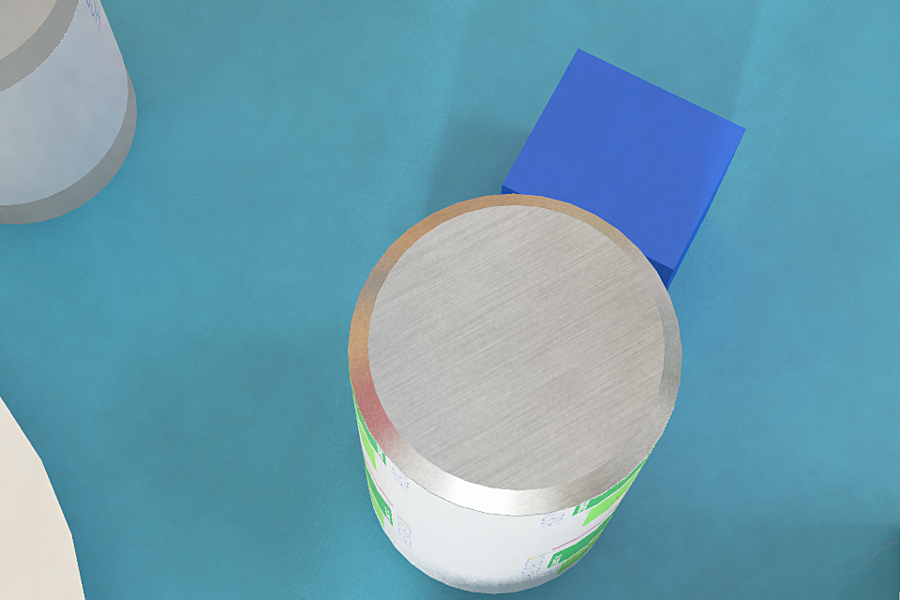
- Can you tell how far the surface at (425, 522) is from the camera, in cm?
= 35.2
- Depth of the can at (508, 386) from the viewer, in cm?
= 31.8
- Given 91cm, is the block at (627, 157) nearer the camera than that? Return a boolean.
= True
